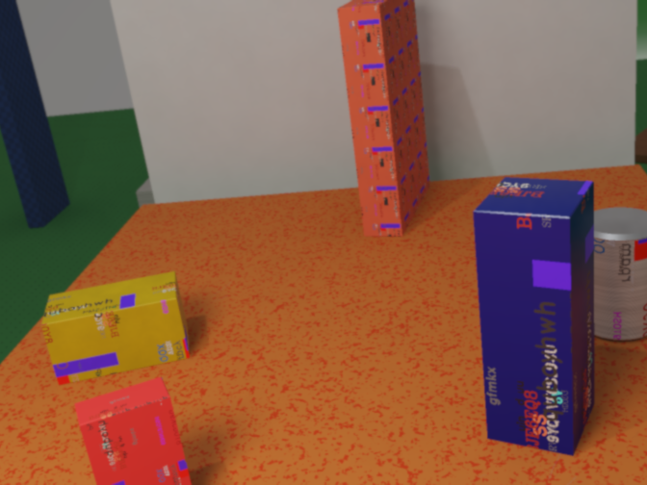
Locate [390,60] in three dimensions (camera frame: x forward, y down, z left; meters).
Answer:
(1.010, -0.222, -0.082)

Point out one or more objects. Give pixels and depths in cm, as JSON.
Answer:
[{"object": "can", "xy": [627, 273], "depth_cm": 73.9}, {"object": "box", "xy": [536, 310], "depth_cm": 59.6}]

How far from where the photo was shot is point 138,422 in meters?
0.60

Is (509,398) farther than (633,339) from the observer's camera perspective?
No

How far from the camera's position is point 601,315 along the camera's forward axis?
0.77 metres

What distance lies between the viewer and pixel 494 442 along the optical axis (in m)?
0.66

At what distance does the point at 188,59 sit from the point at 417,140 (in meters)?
0.41

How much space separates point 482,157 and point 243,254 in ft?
1.49

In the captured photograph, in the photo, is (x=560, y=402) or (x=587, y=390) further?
(x=587, y=390)

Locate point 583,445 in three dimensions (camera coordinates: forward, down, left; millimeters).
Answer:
(642, 158, -203)

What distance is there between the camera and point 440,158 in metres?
1.33

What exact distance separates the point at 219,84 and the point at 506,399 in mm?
835

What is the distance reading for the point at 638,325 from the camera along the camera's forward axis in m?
0.76

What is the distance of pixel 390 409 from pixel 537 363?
0.520 ft

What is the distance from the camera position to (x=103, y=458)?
597mm

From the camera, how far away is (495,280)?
603 mm

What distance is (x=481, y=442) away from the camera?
66.3cm

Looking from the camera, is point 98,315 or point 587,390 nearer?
point 587,390
